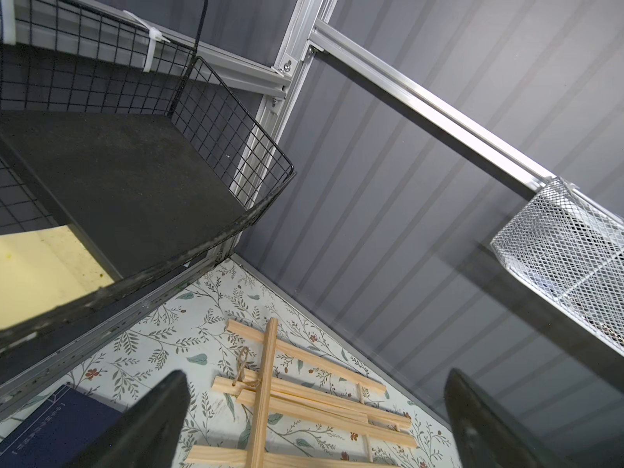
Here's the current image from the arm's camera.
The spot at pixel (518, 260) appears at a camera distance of 0.337 m.
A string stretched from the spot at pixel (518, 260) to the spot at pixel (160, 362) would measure 0.520 m.
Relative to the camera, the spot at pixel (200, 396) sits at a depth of 0.388 m.
